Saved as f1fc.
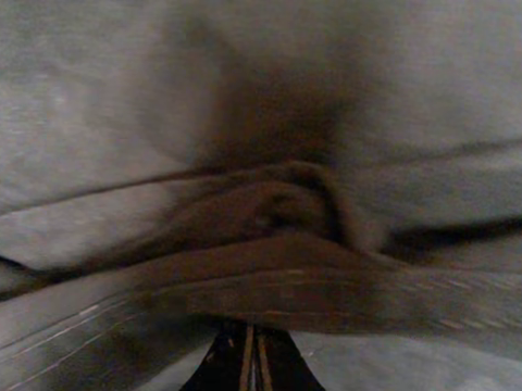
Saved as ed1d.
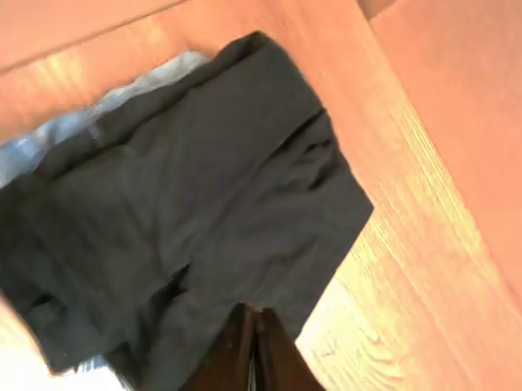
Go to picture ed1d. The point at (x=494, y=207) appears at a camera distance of 52.1 cm.
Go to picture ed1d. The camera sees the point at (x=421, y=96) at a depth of 51.3 cm.
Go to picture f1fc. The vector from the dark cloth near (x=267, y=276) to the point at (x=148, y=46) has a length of 7.4 cm.
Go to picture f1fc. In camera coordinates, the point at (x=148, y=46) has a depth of 9.9 cm.
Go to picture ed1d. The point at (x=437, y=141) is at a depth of 53.4 cm.
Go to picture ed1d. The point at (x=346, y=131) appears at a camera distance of 47.3 cm.
